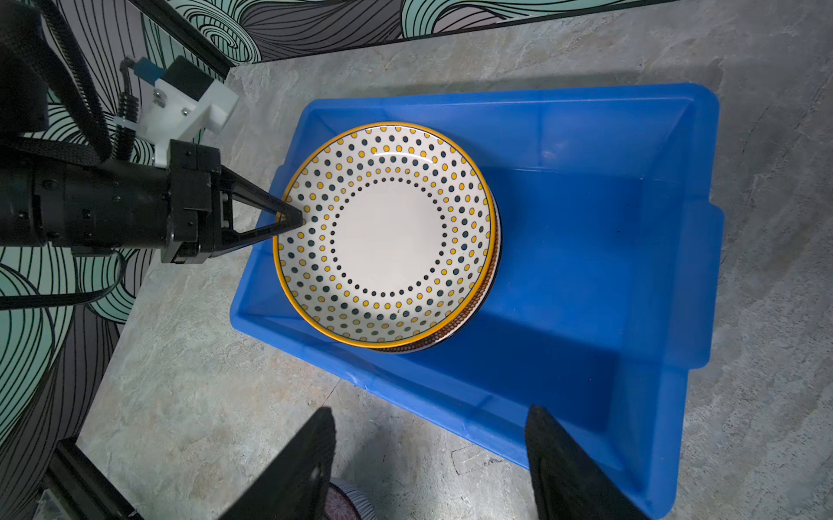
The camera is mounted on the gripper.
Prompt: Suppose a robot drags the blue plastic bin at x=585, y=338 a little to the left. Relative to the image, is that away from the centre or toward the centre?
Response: Toward the centre.

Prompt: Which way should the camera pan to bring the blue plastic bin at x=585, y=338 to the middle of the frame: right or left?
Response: Right.

